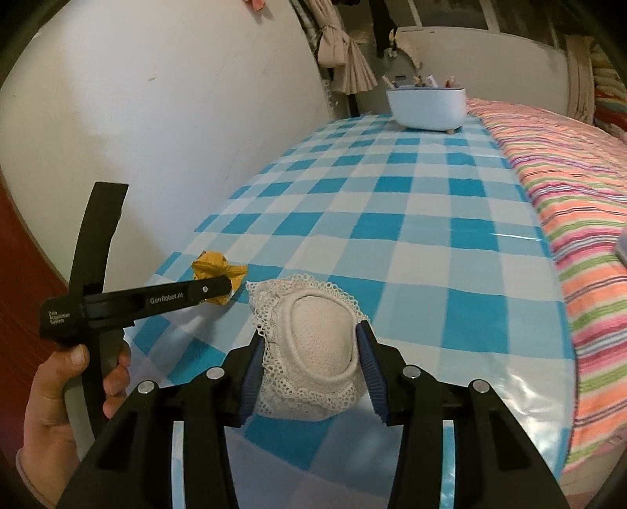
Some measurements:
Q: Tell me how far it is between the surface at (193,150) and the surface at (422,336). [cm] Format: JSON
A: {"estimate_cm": 70.4}
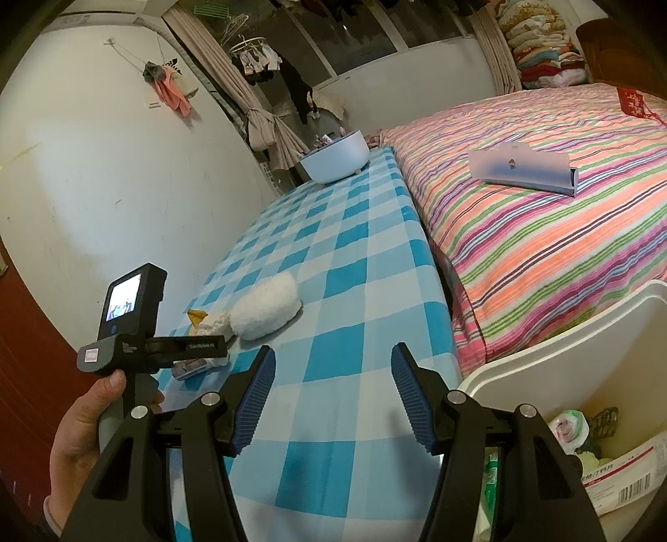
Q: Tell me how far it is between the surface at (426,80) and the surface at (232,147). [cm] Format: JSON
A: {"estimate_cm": 197.8}
